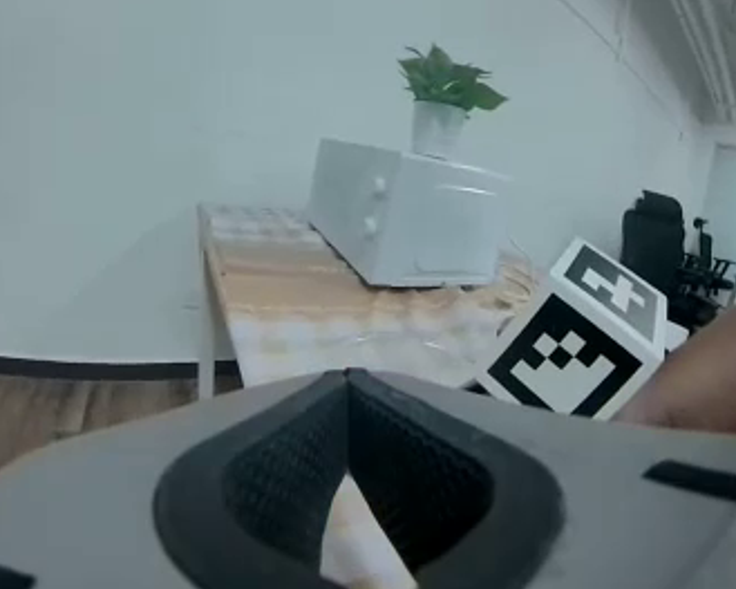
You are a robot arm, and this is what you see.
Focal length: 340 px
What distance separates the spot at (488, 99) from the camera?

20.7 in

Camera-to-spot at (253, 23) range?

31.4 in

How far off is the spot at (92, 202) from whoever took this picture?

32.6 in

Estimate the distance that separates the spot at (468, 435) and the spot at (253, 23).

46.9 in

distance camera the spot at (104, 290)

38.2 in

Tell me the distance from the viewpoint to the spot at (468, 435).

2.9 in

